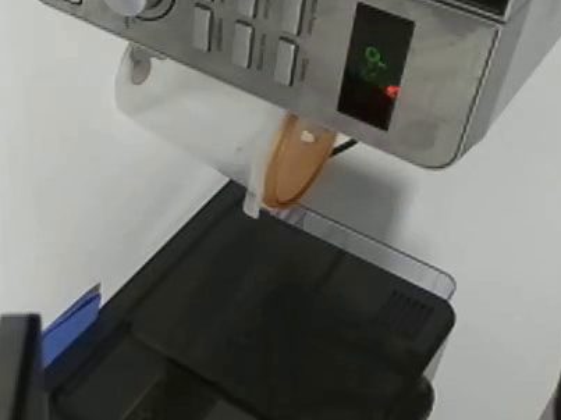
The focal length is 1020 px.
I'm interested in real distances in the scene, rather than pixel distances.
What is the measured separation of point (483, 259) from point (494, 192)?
0.088 meters

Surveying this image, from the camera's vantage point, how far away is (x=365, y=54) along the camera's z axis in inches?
16.41

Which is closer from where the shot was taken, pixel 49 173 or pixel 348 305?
pixel 49 173

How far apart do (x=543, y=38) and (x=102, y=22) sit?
20.2 cm

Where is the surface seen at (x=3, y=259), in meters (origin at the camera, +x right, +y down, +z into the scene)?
(-0.189, 0.034, 0.677)

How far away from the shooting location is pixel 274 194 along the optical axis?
0.673 metres

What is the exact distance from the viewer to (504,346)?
1.126 m

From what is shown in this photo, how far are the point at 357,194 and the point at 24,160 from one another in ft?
1.703

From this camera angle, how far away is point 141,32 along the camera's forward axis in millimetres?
485

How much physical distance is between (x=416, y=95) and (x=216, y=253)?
1.743 feet

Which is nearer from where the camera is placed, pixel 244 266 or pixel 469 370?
pixel 244 266

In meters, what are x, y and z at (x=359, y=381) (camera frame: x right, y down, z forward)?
(0.061, 0.139, 0.836)

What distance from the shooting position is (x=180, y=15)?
1.510ft

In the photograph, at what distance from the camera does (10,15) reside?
551 mm

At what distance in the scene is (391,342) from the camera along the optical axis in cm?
87.1

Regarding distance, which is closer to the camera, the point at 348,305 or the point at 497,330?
the point at 348,305

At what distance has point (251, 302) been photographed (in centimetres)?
88.8
